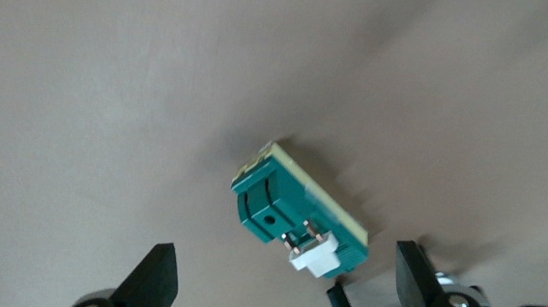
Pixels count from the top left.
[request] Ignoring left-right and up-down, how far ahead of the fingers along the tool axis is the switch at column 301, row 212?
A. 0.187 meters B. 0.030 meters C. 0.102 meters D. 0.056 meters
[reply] C
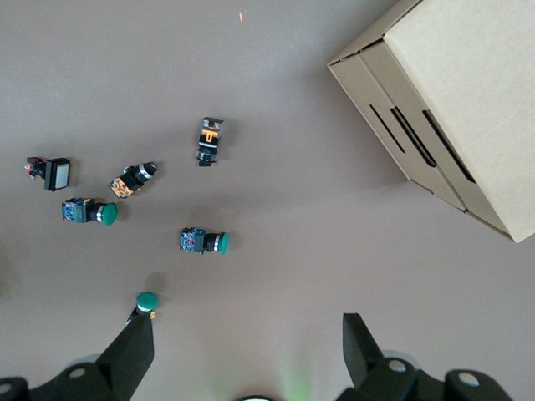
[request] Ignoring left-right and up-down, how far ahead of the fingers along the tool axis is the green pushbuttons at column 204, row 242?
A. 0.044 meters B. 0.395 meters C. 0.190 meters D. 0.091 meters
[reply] B
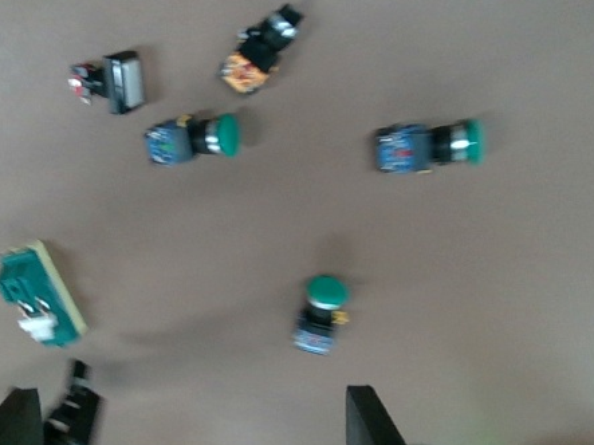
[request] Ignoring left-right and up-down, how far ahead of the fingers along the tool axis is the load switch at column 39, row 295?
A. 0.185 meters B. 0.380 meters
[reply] B
